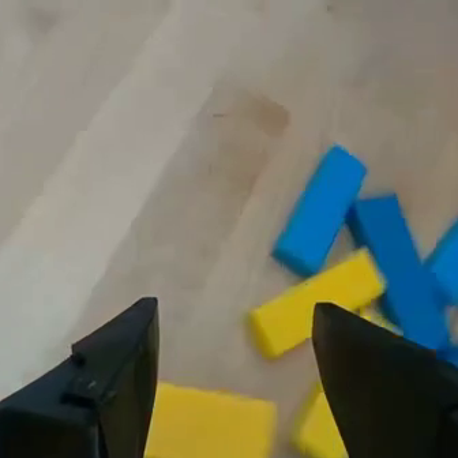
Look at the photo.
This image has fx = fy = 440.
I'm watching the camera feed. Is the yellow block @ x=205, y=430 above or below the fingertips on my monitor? The yellow block @ x=205, y=430 appears below the fingertips in the picture.
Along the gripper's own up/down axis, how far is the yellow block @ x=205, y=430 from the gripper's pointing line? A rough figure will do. Offset is 7 cm down.
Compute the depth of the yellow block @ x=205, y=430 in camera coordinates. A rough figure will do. 18 cm from the camera.
